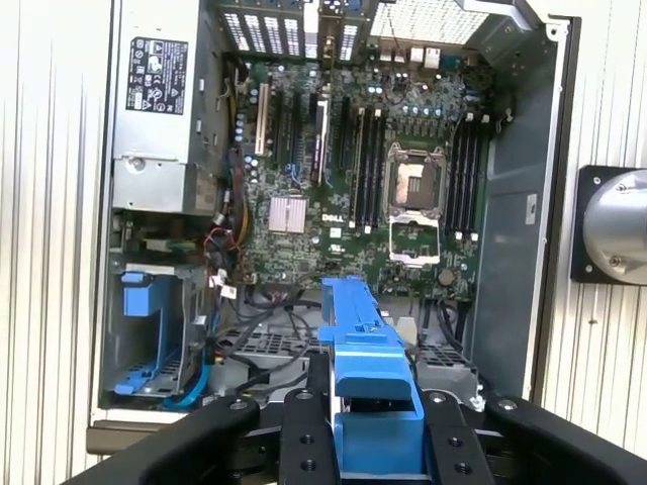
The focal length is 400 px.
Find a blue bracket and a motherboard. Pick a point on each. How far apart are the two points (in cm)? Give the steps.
Blue bracket: at (376, 444), depth ≈ 10.0 cm
Motherboard: at (365, 157), depth ≈ 50.7 cm
Difference across the image ≈ 16.9 cm
Depth difference = 50.7 − 10.0 = 40.7 cm
Distance = √(difference across the image² + depth difference²) = √(16.9² + 40.7²) = 44.1 cm
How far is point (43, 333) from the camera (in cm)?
39.2
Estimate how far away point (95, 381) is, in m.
0.35
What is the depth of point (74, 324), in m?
0.39
